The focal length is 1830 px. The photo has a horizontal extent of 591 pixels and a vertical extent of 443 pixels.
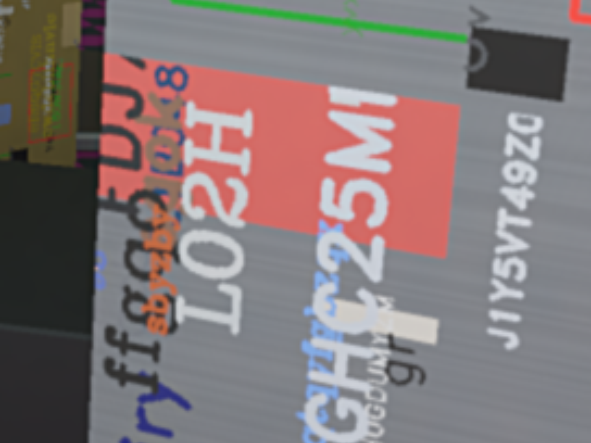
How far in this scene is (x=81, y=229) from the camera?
16.67 inches

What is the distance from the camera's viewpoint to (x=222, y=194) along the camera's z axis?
32.9 centimetres

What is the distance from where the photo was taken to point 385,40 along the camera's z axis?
31.1 centimetres

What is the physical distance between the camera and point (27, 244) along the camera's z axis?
411 mm

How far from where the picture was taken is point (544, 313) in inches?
12.41

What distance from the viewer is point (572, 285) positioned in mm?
312
